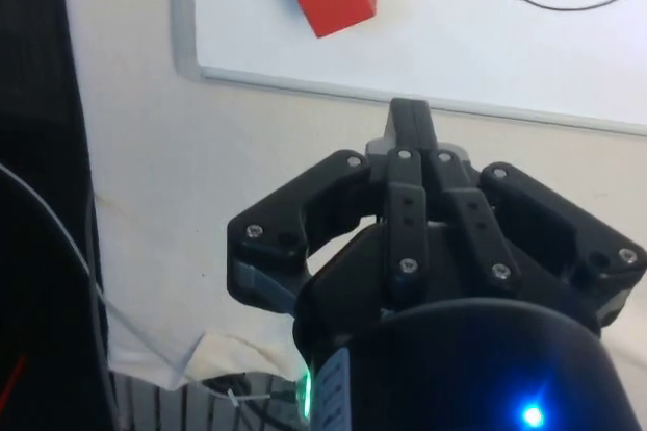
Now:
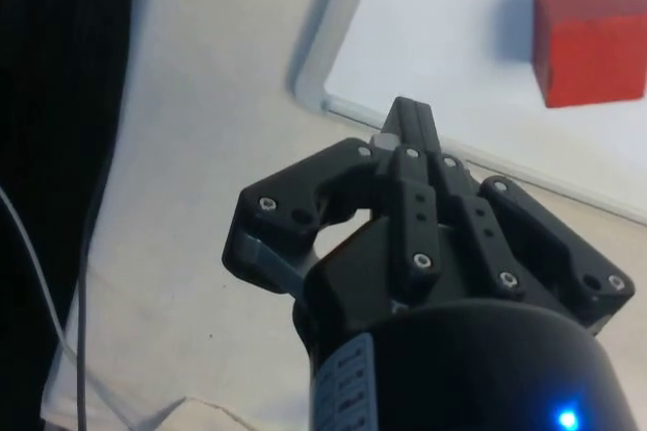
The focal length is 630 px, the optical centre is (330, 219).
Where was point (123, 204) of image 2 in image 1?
[104, 180]
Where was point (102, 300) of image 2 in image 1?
[117, 259]
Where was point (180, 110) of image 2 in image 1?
[115, 102]
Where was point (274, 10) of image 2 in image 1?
[146, 18]
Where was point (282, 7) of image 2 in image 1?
[150, 14]
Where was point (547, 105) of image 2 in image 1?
[317, 36]
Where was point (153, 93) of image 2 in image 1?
[94, 93]
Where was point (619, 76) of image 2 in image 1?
[350, 5]
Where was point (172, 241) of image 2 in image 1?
[146, 201]
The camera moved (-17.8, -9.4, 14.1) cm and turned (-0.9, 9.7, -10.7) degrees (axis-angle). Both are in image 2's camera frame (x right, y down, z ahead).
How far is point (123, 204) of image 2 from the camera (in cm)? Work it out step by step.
In image 1: (104, 180)
Lens distortion: small
With the camera's turn undone = (104, 180) rotated by (0.9, -9.7, 10.7) degrees = (-12, 111)
Parallax in x = -12 - 123 = -135 px
Pixels from centre = -12 - 330 = -342 px
Depth = (focal length * move right - pixels from centre * move ahead) / parallax = (630 * (-17.8) - (-342) * 14.1) / (-135) = (-11214 - (-4822.2)) / (-135) = -6391.8 / (-135) = 47.3 cm
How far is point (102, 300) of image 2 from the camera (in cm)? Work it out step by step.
In image 1: (117, 259)
Lens distortion: small
With the camera's turn undone = (117, 259) rotated by (0.9, -9.7, 10.7) degrees = (-13, 198)
Parallax in x = -13 - 102 = -115 px
Pixels from centre = -13 - 330 = -343 px
Depth = (focal length * move right - pixels from centre * move ahead) / parallax = (630 * (-17.8) - (-343) * 14.1) / (-115) = (-11214 - (-4836.3)) / (-115) = -6377.7 / (-115) = 55.5 cm
